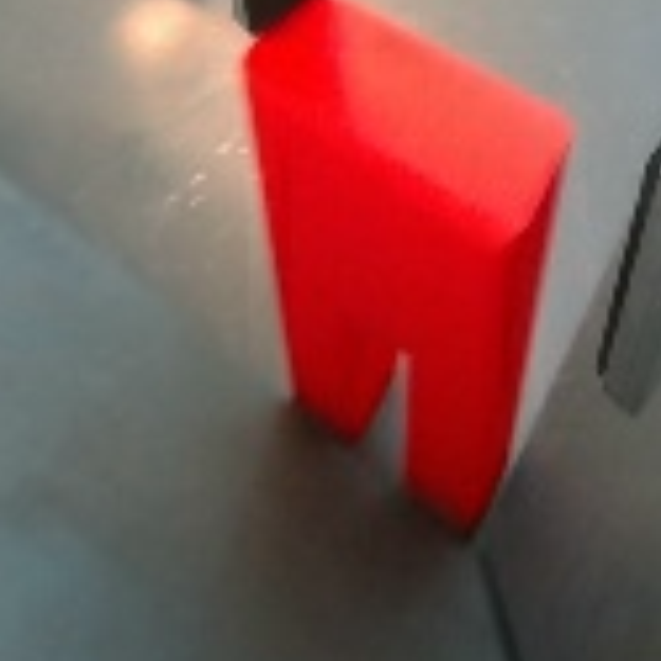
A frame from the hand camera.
Query: Please tell me the depth of the spot at (118,18) as seen from the camera. Roughly is fine. Reply in plain English.
Result: The camera is 323 mm from the spot at (118,18).
Query: Calculate the distance from the spot at (483,346) to the spot at (441,436). Roughly is fine. Reply in plain English.
Result: 36 mm
Query: Can you tell how far the spot at (182,288) is from the camera? Roughly is fine. Reply in plain English.
Result: Depth: 268 mm.
Query: Please tell me the depth of the spot at (441,436) as seen from the camera. Roughly is fine. Reply in plain English.
Result: Its depth is about 198 mm.
Query: how far is the spot at (647,282) from the spot at (182,288) in real life
Roughly is fine. Reply in plain English.
Result: Just about 173 mm.
Query: Given 200 mm, is the spot at (647,526) nearer the camera than that? True or false?
Result: True
Query: Determine the distance from the spot at (547,457) to the spot at (118,18). Roughly is fine. Reply in plain English.
Result: 210 mm
